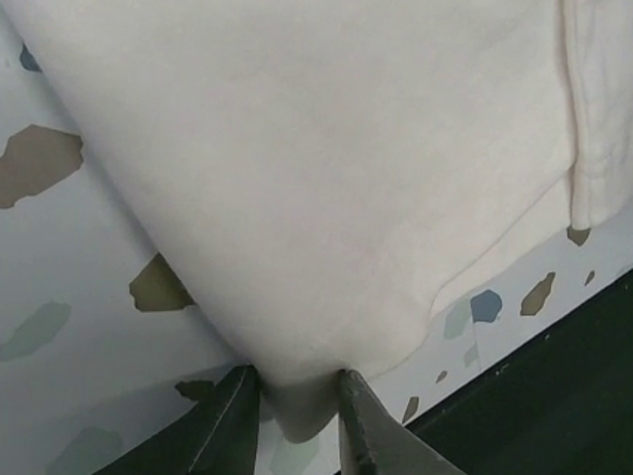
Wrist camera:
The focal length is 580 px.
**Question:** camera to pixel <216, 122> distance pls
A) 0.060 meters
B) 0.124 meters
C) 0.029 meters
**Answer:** B

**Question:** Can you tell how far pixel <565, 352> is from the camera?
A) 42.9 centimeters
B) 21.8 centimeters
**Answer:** B

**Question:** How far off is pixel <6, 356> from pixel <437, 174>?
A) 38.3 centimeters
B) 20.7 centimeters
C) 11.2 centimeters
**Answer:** C

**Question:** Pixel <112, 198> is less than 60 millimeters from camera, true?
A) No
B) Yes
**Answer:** A

